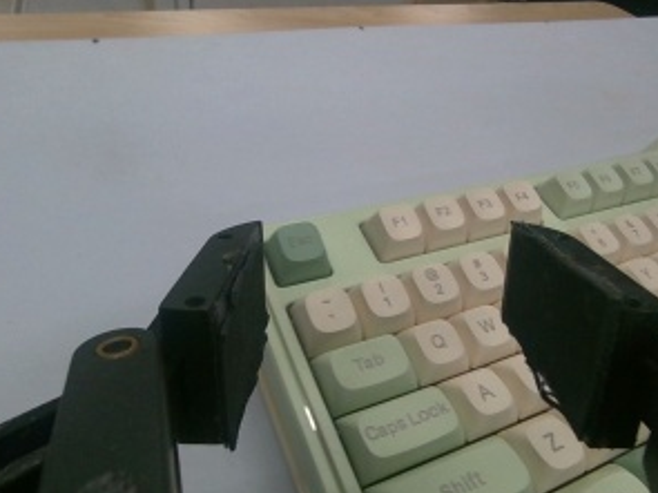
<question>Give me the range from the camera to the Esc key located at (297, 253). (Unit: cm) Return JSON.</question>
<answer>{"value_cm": 15.5}</answer>
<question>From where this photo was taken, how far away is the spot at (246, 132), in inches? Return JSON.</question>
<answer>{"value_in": 10.5}</answer>
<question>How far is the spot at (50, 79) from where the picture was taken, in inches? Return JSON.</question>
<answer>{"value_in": 11.1}</answer>
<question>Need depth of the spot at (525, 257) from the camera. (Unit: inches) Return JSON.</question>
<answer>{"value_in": 3.5}</answer>
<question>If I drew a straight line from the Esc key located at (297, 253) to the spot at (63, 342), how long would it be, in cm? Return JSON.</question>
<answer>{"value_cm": 8.7}</answer>
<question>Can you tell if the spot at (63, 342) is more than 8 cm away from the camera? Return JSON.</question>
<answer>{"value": true}</answer>
